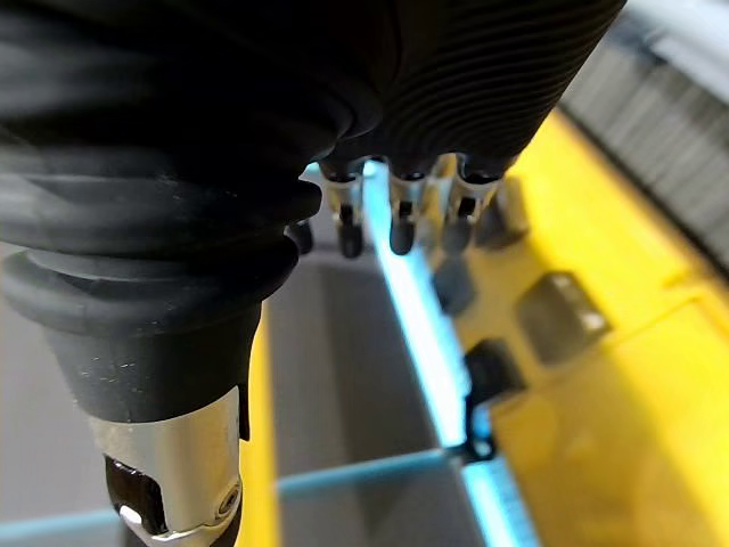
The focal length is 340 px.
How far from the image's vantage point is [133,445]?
7.8cm

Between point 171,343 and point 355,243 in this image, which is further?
point 355,243

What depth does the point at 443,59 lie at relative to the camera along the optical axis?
0.217ft

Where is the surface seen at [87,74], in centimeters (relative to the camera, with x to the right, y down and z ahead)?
(-3.2, -2.5, 4.0)

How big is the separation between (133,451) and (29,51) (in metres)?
0.079

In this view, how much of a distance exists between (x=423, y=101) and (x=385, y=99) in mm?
10

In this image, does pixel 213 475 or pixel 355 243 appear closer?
pixel 213 475

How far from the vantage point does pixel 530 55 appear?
0.216ft

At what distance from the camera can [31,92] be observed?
4.1cm

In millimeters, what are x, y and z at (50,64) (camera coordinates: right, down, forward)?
(-36, -26, 39)

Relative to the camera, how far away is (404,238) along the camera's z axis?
17.5 cm

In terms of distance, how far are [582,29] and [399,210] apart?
0.106m

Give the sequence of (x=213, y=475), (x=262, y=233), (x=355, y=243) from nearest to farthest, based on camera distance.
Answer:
1. (x=262, y=233)
2. (x=213, y=475)
3. (x=355, y=243)

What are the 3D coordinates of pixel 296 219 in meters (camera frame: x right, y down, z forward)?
(-0.012, -0.014, 0.069)

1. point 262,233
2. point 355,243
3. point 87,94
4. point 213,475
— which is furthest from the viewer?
point 355,243

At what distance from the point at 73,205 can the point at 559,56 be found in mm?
90

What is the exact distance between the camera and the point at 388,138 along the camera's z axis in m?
0.093

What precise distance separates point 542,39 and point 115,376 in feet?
0.341

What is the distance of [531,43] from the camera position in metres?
0.063

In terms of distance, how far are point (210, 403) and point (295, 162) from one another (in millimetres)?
59

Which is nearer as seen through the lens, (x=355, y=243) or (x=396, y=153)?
(x=396, y=153)

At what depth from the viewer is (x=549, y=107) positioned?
86 millimetres

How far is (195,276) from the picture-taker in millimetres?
61
